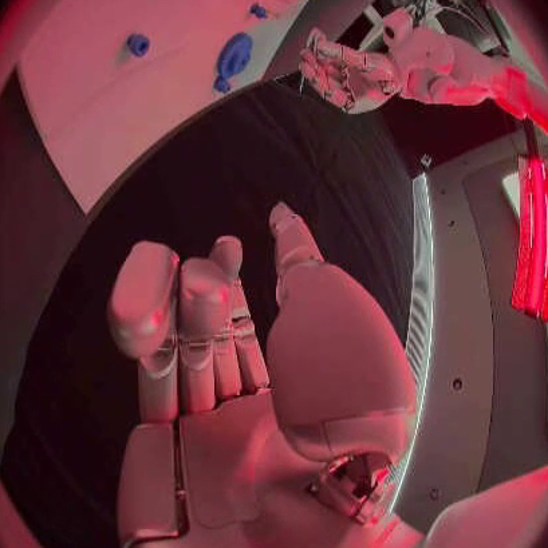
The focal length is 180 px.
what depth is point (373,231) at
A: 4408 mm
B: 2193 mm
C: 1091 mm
C: 1091 mm

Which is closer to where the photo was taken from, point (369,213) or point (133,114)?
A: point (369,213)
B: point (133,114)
B: point (133,114)

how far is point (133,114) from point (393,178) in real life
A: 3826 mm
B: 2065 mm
B: 2065 mm

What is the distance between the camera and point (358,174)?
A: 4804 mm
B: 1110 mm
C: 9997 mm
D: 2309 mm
B: 1110 mm

